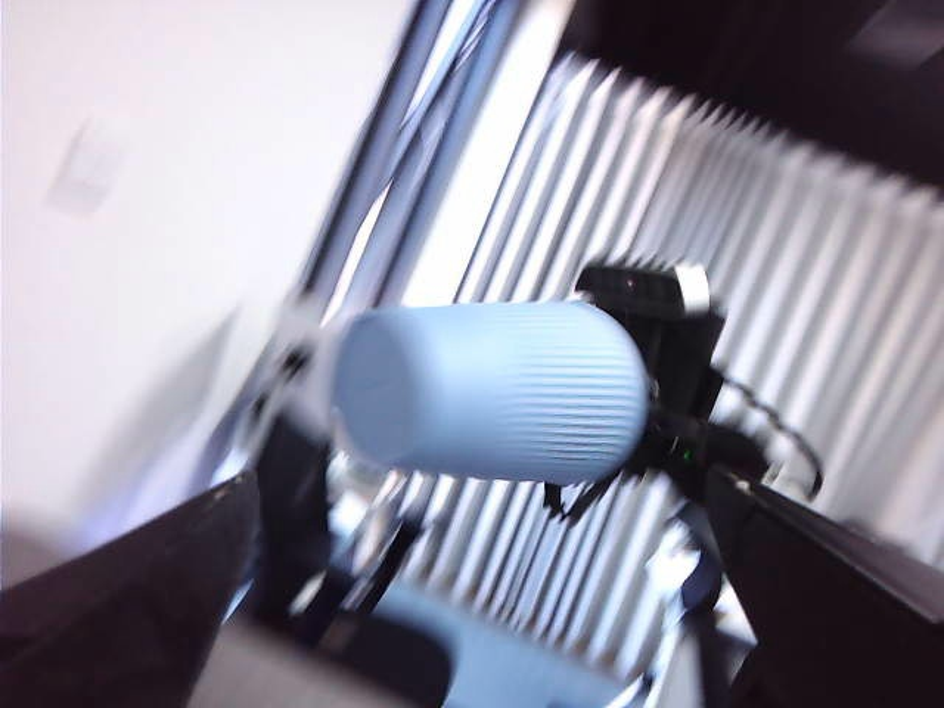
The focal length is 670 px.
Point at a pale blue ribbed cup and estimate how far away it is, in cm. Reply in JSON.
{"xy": [522, 390], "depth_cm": 28.6}
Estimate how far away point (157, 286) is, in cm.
114.2
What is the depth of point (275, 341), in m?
1.528
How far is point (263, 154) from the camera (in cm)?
125.6
